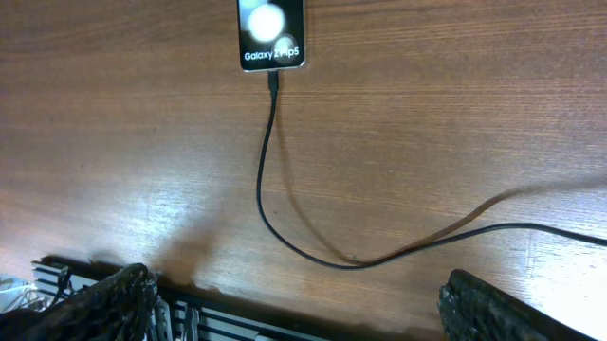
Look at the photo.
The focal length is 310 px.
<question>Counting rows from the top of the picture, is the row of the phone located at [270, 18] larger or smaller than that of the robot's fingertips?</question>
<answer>The row number is smaller for the phone located at [270, 18].</answer>
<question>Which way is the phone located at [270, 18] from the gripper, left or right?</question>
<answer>Left.</answer>
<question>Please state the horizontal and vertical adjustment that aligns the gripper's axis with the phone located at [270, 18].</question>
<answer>The gripper should go 3.1 cm to the left and 8.1 cm up.</answer>
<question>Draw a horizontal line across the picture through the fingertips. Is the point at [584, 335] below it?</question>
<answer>Yes.</answer>
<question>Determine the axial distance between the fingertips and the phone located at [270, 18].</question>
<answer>I'd say 25.8 cm.</answer>
